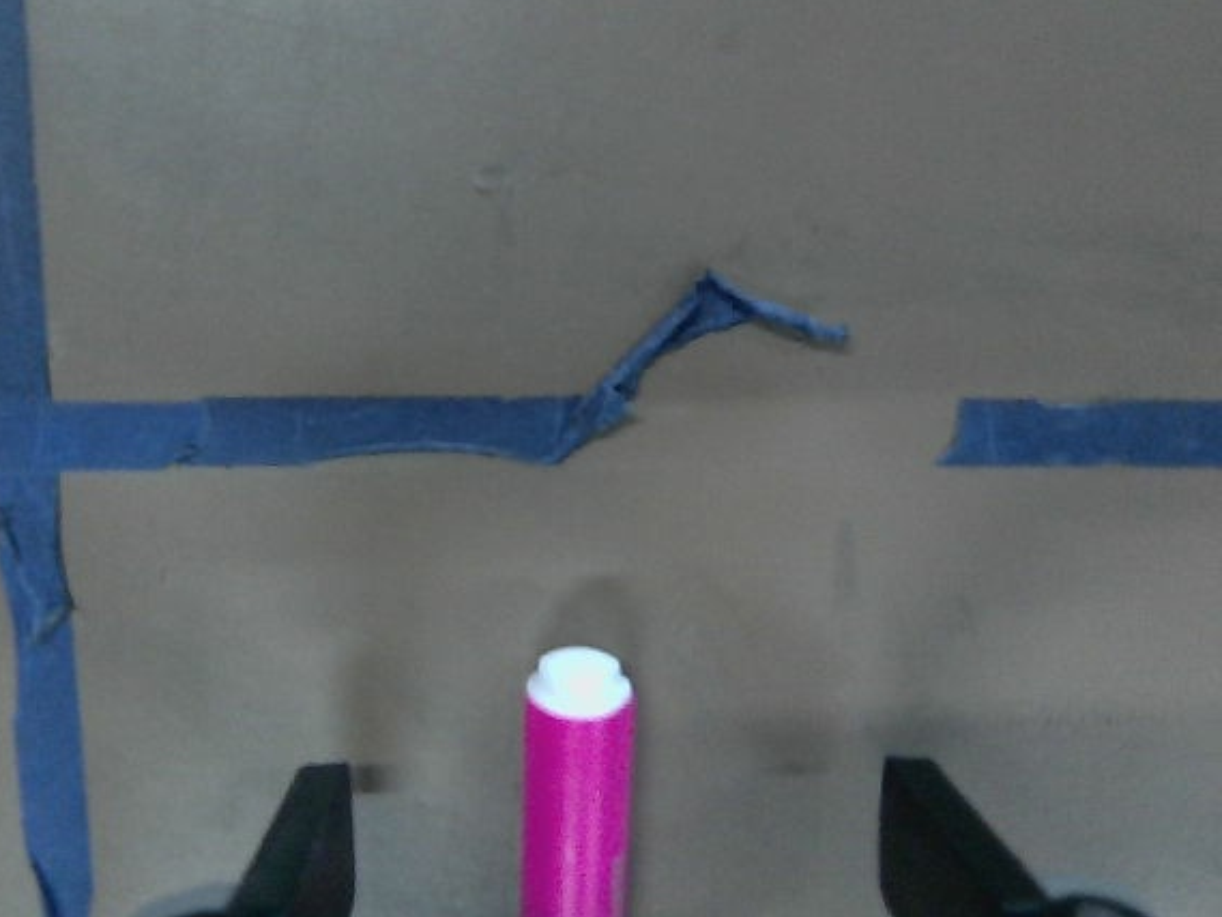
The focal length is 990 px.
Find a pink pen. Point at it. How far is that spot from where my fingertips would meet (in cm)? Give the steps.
Where the fingertips would meet: pixel (614, 804), depth: about 16.0 cm
Pink pen: pixel (580, 701), depth: about 14.0 cm
Ahead = object depth - fingertip depth = 14.0 - 16.0 = -2.0 cm
Right of the fingertips: about -0.6 cm
Down from the fingertips: about -2.2 cm
Total distance = sqrt(ahead^2 + right^2 + down^2) = sqrt((-2.0)^2 + (-0.6)^2 + (-2.2)^2) = 3.0 cm
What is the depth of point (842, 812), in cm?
15.6
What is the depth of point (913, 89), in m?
0.138
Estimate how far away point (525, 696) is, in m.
0.146
